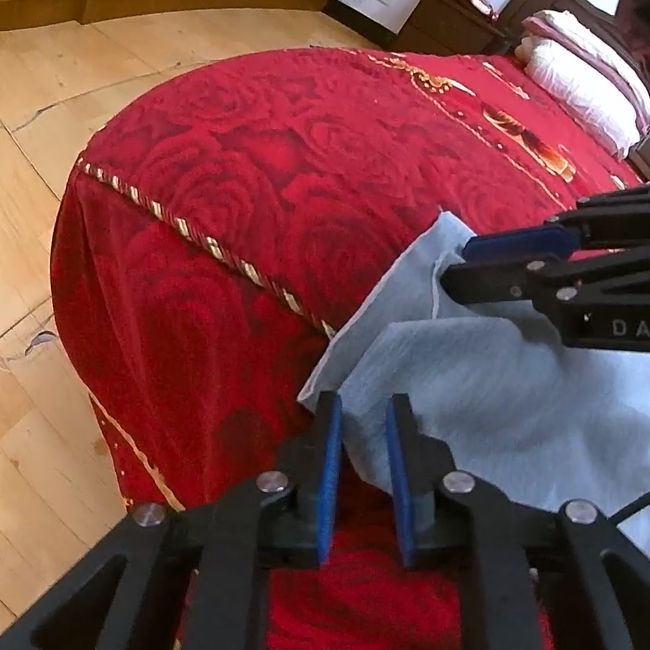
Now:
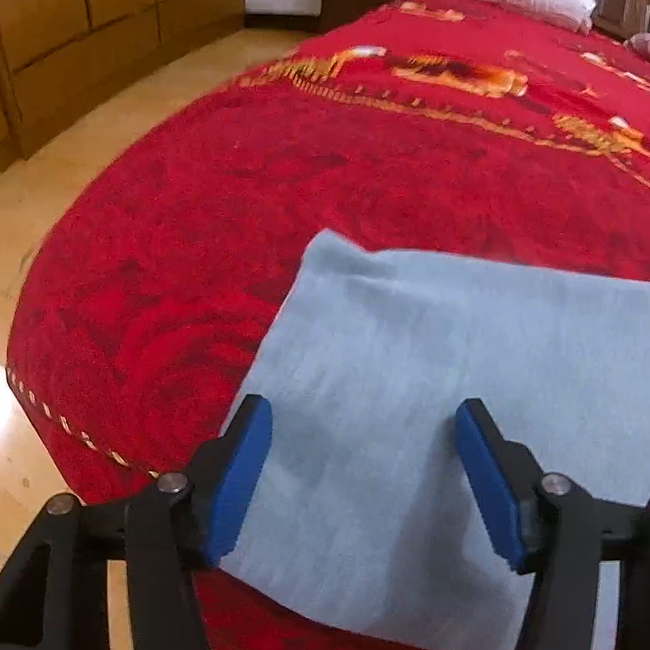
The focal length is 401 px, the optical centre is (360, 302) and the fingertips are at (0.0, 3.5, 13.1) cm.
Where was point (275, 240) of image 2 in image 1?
[411, 184]
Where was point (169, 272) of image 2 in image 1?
[330, 159]
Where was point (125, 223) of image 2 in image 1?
[286, 104]
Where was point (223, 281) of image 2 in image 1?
[375, 191]
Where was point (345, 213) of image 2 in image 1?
[460, 194]
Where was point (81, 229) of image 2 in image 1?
[238, 87]
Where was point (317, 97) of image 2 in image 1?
[429, 101]
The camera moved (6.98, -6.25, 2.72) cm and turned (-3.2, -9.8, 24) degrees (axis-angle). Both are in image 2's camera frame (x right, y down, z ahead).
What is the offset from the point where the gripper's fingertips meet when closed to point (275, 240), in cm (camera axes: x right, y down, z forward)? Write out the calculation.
Same point in image 1: (411, 184)
Lens distortion: small
With the camera's turn undone = (411, 184) rotated by (3.2, 9.8, -24) degrees = (422, 131)
Disparity in x = 422 - 275 = 147 px
Pixels from centre = 422 - 360 = 62 px
Depth = (focal length * move right - pixels from centre * move ahead) / disparity = (401 * 6.98 - 62 * 2.72) / 147 = (2798.98 - 168.64) / 147 = 2630.34 / 147 = 17.9 cm
Right of the camera = (x - centre x) * depth / focal length = (275 - 360) * 17.9 / 401 = -3.8 cm
Down from the camera = (y - centre y) * depth / focal length = (240 - 302) * 17.9 / 401 = -2.8 cm
From the fingertips = (right, down, depth) - fingertips = (-3.8, -2.8, 17.9) - (0.0, 3.5, 13.1) = (-3.8, -6.3, 4.8) cm
Between the fingers? no
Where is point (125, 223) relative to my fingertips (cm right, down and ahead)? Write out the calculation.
Same point in image 1: (286, 104)
Lens distortion: too large to triangulate
Depth by eye ≈ 18.0 cm
Right of the camera ≈ -12.2 cm
Down from the camera ≈ -4.1 cm
From the fingertips = (right, down, depth) - fingertips = (-12.2, -4.1, 18.0) - (0.0, 3.5, 13.1) = (-12.2, -7.6, 4.9) cm
Between the fingers? no
